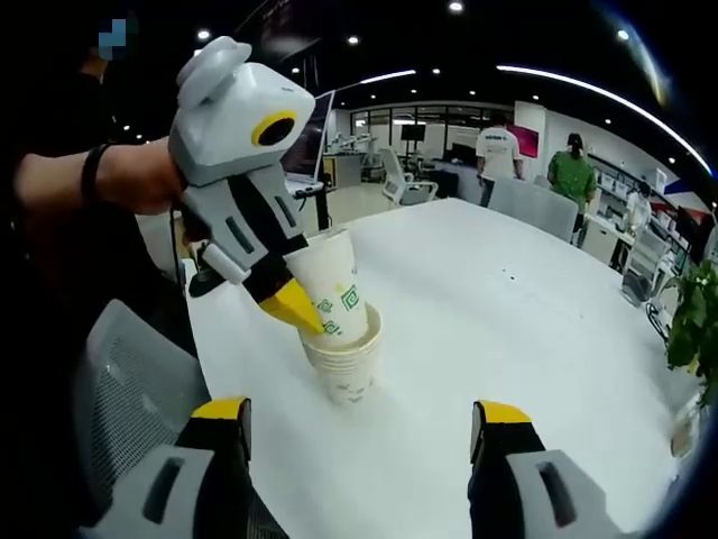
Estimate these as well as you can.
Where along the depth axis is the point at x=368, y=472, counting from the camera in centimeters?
I'd estimate 18.3 centimeters.
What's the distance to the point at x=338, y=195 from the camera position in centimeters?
I'd estimate 408.7 centimeters.
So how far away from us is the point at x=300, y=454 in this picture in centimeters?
19.7 centimeters.
